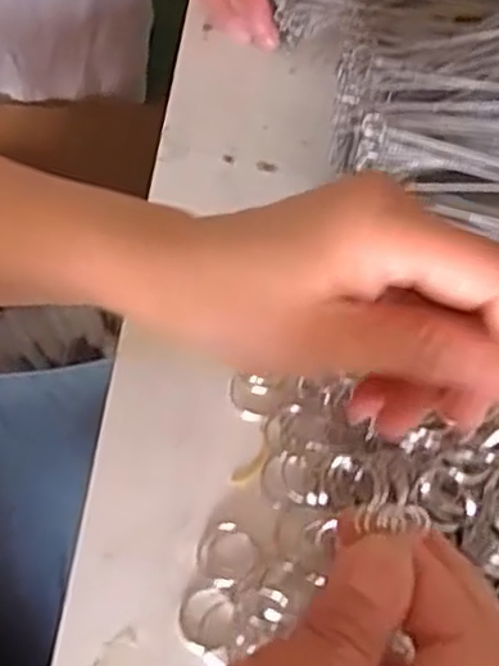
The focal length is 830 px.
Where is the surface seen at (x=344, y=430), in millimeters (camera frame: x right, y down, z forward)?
(41, 42, 383)

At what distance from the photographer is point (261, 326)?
251 millimetres

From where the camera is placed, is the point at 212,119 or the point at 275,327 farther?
the point at 212,119

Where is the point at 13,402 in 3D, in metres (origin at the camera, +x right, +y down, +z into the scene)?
(-0.127, 0.037, 0.442)

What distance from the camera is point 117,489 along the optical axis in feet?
1.241

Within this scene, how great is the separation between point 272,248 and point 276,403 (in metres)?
0.159

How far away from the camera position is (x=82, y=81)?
712 mm

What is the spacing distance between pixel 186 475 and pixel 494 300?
0.190 m

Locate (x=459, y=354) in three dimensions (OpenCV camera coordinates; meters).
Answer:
(0.060, 0.005, 0.247)

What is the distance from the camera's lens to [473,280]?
0.232 metres

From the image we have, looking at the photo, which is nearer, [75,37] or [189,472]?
[189,472]

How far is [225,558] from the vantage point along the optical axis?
14.53 inches

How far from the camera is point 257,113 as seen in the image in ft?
1.439

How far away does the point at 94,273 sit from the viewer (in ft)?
0.905

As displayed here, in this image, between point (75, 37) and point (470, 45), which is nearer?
point (470, 45)

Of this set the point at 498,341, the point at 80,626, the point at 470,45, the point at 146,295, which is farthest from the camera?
the point at 470,45

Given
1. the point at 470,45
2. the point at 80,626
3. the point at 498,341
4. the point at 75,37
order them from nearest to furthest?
the point at 498,341, the point at 80,626, the point at 470,45, the point at 75,37

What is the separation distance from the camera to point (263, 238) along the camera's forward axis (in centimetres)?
24.8

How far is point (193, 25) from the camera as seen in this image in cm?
45.7

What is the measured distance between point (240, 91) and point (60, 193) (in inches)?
7.17

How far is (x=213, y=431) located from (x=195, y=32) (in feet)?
0.747

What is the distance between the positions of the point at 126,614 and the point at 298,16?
12.13 inches

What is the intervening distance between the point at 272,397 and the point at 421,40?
0.200m
